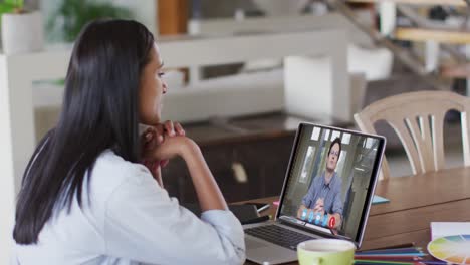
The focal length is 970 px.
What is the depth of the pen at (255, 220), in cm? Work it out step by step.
Edge pixels: (241, 223), (270, 217)
True size parallel to the image plane ≈ 7.0 cm
Apparent size = √((270 − 241)² + (223 − 217)²) = 30 px
Depth = focal length × true size / apparent size = 970 × 7.0 / 30 = 226.3 cm
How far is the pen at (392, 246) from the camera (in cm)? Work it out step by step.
Edge pixels: (364, 250), (414, 244)
True size parallel to the image plane ≈ 10.8 cm
Apparent size = √((414 − 364)² + (250 − 244)²) = 50 px
Depth = focal length × true size / apparent size = 970 × 10.8 / 50 = 209.5 cm
